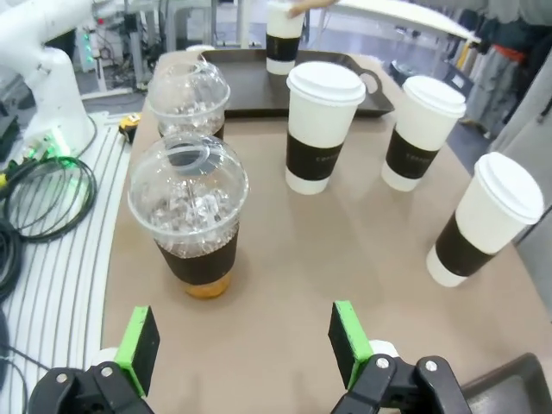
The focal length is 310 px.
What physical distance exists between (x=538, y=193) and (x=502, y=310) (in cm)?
18.4

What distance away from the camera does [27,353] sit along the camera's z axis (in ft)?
1.16

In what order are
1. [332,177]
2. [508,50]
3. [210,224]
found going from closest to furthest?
[210,224] → [332,177] → [508,50]

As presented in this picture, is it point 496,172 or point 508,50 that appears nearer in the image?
point 496,172

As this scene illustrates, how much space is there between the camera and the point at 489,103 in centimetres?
224.7

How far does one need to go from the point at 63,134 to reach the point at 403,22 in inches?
76.69

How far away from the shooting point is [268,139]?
1.668 feet

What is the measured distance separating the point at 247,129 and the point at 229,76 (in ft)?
0.67

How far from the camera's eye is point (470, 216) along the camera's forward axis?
0.28 metres

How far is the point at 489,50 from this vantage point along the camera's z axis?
198.1 cm

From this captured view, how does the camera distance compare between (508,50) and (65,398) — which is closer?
(65,398)

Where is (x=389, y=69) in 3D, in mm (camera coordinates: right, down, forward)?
(856, -1103, 2084)

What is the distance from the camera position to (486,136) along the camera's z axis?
2427 millimetres

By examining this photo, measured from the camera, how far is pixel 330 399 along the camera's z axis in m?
0.26

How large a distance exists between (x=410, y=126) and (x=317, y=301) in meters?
0.25

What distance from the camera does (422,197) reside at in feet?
1.49

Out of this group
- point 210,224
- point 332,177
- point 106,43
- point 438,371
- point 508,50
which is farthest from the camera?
point 106,43

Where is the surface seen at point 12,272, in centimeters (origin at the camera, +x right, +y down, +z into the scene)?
(-48.7, 10.7, 42.0)

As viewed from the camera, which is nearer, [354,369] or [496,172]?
[354,369]

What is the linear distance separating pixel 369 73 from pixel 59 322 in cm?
80.9

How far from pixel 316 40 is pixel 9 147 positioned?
7.448ft

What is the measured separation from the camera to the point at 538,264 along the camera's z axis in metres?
0.40

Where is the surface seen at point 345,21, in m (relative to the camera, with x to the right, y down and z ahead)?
(1.005, -2.824, 3.864)
